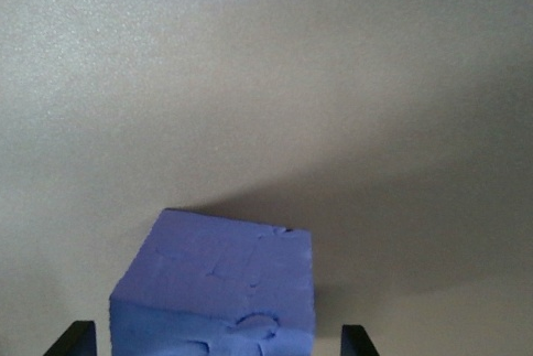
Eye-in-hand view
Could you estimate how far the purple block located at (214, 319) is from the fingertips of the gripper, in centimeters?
5 cm
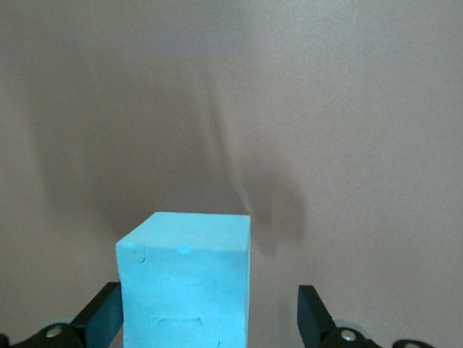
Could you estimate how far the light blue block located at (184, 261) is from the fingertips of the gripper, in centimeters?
4 cm
